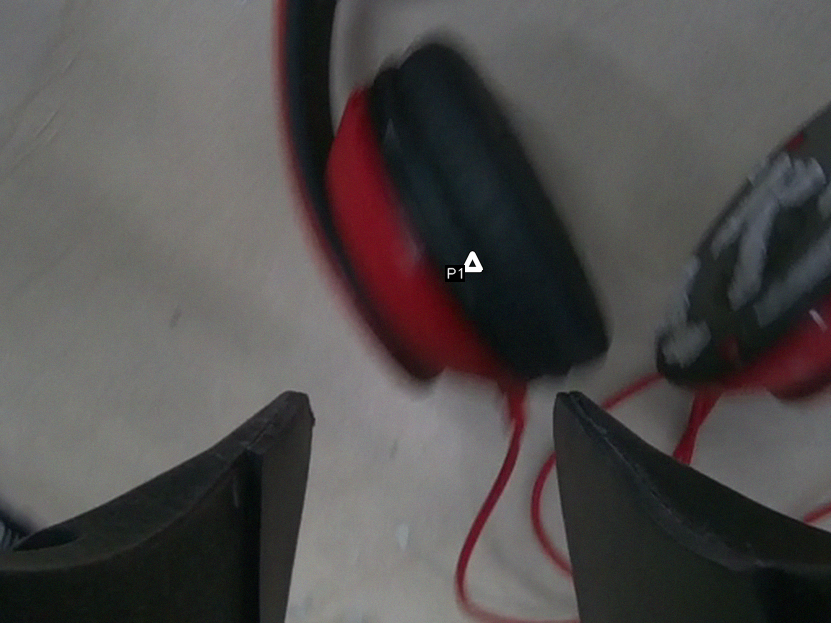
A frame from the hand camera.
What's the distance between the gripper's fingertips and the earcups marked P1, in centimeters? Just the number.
3
